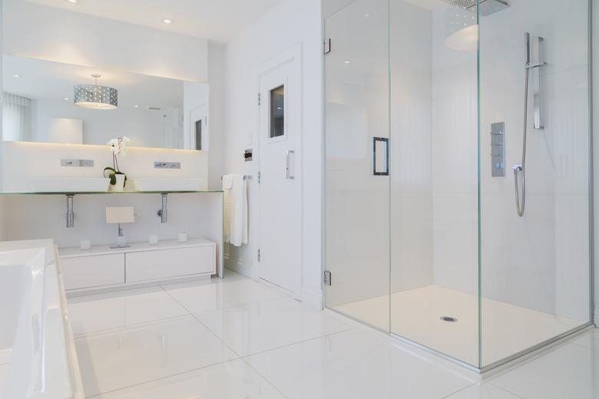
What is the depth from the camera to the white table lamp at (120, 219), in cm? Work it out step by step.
Edges: (119, 206), (119, 247)
Real span across the view ~ 39.1 cm
Span in the image = 247 - 206 = 41 px
Focal length ~ 390 px
Distance from the camera = focal length * real span / span in the image = 390 * 39.1 / 41 = 371.9 cm
